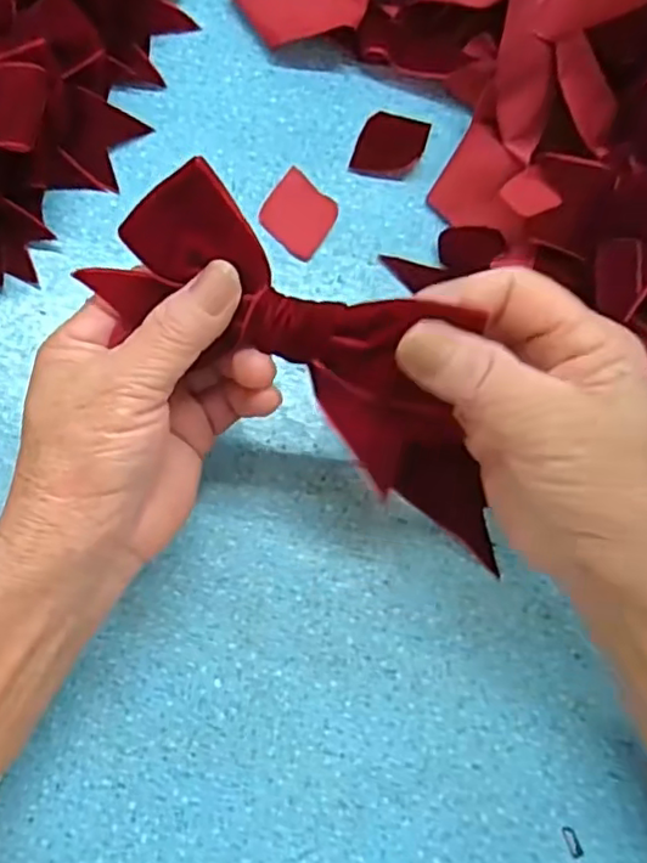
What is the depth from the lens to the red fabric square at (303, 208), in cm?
34.8
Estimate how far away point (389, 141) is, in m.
0.354
